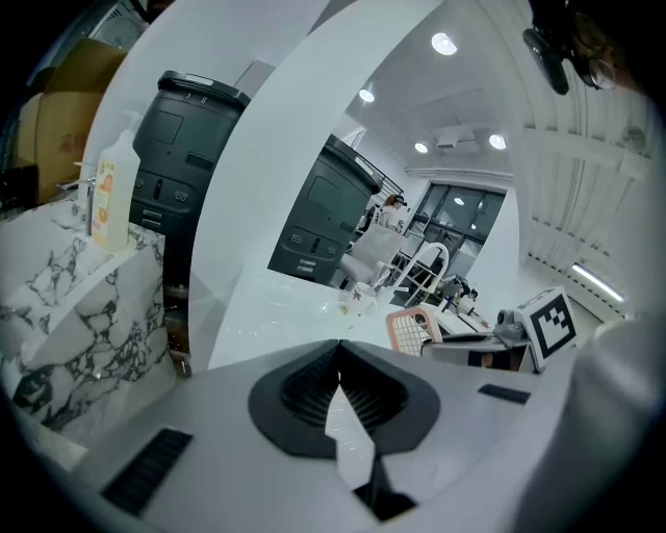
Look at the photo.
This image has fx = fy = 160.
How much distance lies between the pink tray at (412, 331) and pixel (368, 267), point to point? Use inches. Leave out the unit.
50.6

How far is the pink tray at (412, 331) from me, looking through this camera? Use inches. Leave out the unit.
8.3

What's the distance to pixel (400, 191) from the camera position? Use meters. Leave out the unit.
6.548

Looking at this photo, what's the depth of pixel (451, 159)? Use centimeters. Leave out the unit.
429.0

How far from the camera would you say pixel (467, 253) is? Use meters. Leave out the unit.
4.321

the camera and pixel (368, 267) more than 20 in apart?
yes

